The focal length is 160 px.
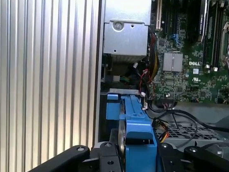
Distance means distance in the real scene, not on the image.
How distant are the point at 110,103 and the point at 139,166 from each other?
0.474ft

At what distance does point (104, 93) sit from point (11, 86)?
291mm

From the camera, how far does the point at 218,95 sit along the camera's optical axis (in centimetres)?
38.4

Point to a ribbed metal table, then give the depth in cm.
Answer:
(42, 70), 41.0 cm

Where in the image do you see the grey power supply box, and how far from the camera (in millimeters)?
[125,37], 235 millimeters

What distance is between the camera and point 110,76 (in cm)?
26.8

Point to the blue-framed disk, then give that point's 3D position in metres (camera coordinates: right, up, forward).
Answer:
[133, 119], at (0.015, -0.026, 0.126)

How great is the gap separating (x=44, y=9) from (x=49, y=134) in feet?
1.016

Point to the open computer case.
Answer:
[99,112]

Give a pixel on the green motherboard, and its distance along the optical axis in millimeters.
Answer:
(186, 74), 373 millimeters

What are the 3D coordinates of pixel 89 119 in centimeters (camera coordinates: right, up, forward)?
(-6.4, -8.6, 41.4)

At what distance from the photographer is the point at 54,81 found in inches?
16.19

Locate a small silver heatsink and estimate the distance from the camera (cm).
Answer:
(173, 61), 37.3 cm

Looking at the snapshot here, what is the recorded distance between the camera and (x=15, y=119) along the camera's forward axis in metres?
0.418

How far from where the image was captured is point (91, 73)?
0.405 m

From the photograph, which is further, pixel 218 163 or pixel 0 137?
pixel 0 137

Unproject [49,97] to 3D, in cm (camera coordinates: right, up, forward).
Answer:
(-16.3, -2.8, 41.4)

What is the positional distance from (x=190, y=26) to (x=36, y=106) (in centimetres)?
41.3

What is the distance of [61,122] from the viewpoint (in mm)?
419

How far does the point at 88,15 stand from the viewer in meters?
0.398

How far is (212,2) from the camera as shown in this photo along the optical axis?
0.357 m

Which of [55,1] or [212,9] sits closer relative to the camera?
[212,9]
